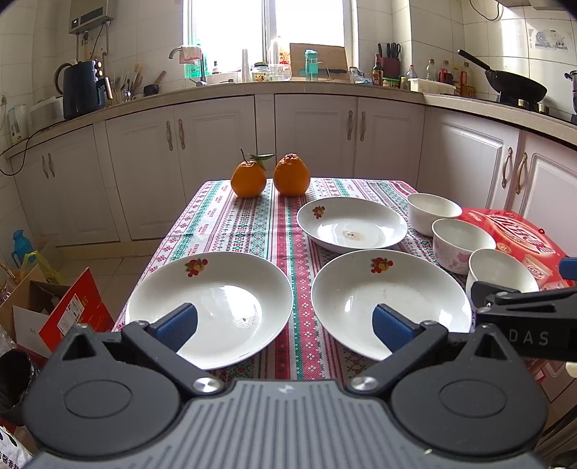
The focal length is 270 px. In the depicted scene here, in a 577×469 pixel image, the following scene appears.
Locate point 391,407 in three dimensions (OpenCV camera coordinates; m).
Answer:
(0.024, 0.038, 0.049)

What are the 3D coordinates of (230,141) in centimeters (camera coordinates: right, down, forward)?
(-24.9, -45.6, 114.3)

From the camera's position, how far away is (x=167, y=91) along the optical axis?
1.361 m

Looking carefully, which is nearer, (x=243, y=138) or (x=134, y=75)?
(x=243, y=138)

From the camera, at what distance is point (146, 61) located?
123.3cm

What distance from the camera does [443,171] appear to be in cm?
106.0

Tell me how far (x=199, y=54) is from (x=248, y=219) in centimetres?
128.7

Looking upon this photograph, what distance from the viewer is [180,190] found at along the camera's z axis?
1.233m

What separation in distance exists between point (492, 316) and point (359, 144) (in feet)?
4.079

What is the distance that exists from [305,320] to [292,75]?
4.875 feet

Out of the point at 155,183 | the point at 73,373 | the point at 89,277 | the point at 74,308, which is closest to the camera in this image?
the point at 73,373

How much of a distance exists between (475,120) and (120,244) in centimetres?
184.3

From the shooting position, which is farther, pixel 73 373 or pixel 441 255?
pixel 441 255

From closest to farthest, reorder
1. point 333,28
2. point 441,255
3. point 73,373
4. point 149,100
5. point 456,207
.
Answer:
point 73,373
point 441,255
point 456,207
point 149,100
point 333,28

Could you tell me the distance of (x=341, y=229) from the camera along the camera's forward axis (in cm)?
45.6

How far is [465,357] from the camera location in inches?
2.46

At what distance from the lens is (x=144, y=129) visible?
1.052 meters

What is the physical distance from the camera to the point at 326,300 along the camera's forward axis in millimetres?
284

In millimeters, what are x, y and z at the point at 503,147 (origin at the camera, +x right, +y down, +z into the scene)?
(750, -328, 652)

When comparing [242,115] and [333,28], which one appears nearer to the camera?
[242,115]

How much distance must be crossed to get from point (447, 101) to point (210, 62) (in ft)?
4.548

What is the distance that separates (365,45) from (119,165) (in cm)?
162.7

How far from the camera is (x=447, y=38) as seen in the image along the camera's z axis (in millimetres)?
1073
